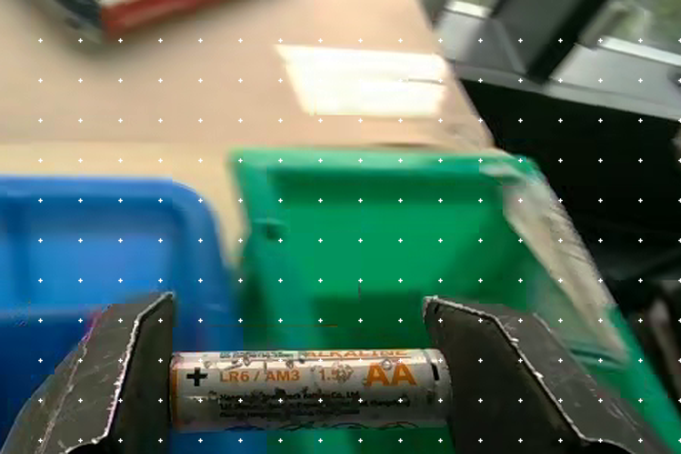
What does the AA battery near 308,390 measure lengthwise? 1.8 inches
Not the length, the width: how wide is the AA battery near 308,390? 0.5 inches
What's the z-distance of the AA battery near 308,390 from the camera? 3.8 inches
